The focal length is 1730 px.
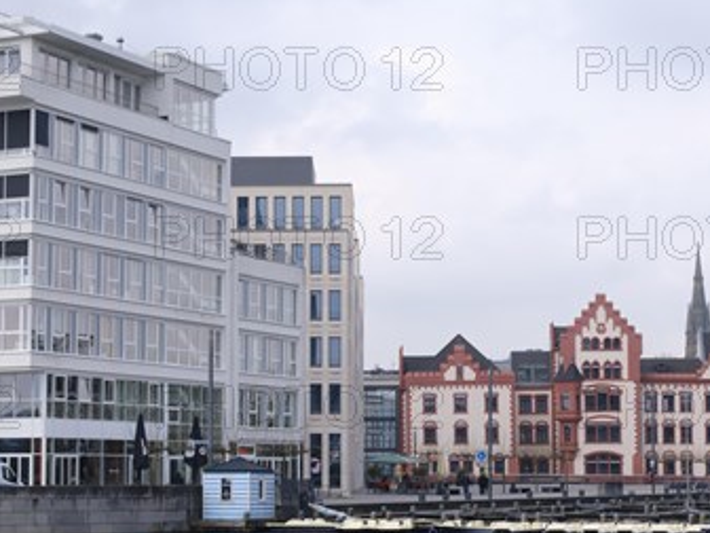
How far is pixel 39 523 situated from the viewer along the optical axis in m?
75.8

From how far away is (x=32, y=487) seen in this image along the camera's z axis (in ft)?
248

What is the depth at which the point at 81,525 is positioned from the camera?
7799cm

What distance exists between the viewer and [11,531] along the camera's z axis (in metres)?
74.9
